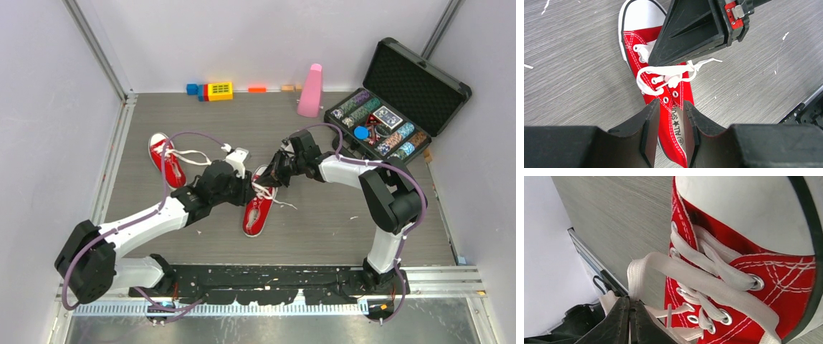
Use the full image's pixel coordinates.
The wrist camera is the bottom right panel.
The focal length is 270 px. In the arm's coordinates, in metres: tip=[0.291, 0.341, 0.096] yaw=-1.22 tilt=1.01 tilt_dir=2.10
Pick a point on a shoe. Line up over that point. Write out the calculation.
Shoe: pixel (742, 196)
Spot straight below the gripper: (736, 239)
Offset right in the picture ≈ 0.016 m
Offset up in the picture ≈ 0.073 m
Picture right, in the arm's axes = (cos(yaw), sin(yaw)) = (cos(-1.22), sin(-1.22)) = (0.344, -0.939)
Picture up, in the arm's axes = (-sin(yaw), cos(yaw)) = (0.939, 0.344)
Move = offset right · picture right + offset up · picture up = 0.016 · (0.344, -0.939) + 0.073 · (0.939, 0.344) = (0.074, 0.010) m
Target = tip + move = (0.291, 0.341) + (0.074, 0.010) = (0.365, 0.351) m
Distance to move = √(0.074² + 0.010²) = 0.075 m
Lined up before moving (within 0.02 m)? 0.075 ≥ 0.02, so no
